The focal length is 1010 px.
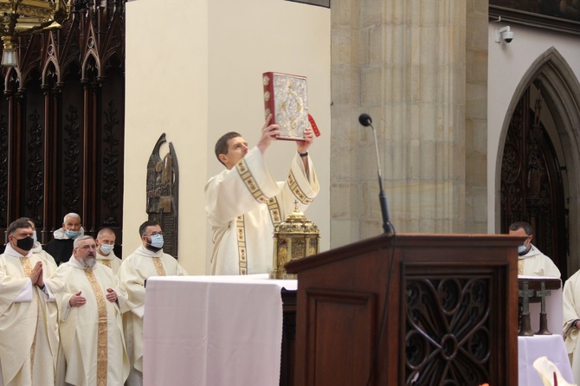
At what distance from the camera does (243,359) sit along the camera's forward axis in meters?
4.37

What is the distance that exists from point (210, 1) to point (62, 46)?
2903mm

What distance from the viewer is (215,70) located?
931 cm

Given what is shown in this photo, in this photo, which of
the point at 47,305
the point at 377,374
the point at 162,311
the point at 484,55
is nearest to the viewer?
the point at 377,374

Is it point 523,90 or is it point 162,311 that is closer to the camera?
point 162,311

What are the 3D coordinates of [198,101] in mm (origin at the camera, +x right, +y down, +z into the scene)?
(-847, -847, 9367)

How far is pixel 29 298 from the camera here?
8352 millimetres

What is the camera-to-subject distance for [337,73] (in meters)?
9.76

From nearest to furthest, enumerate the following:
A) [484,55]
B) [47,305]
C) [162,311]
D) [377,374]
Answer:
[377,374] → [162,311] → [47,305] → [484,55]

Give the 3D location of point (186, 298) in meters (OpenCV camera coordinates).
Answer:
(-0.49, 0.49, 4.74)

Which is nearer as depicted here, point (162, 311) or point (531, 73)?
point (162, 311)

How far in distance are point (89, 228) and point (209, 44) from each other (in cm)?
300

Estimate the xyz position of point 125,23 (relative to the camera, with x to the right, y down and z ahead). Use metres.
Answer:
(-1.72, -1.77, 10.53)

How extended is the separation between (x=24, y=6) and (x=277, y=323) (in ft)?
14.8

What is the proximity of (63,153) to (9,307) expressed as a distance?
12.4ft

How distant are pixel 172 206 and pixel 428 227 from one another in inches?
95.5

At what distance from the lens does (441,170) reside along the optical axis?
9.40 meters

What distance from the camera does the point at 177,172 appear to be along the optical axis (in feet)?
31.4

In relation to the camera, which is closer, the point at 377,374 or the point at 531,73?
the point at 377,374

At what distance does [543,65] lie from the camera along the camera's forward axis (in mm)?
11477

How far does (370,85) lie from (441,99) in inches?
27.8

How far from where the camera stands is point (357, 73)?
384 inches

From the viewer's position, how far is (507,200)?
38.1ft
